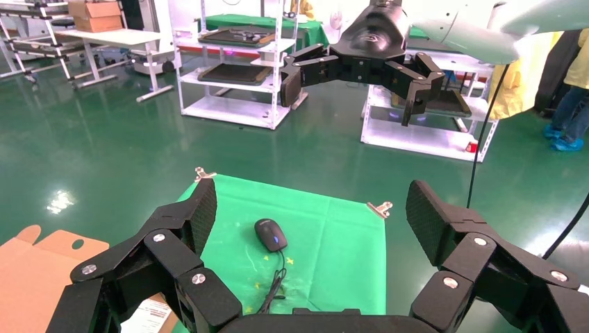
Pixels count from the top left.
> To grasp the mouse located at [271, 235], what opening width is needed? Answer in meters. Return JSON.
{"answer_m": 0.057}
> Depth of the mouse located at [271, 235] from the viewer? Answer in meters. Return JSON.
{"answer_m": 0.727}
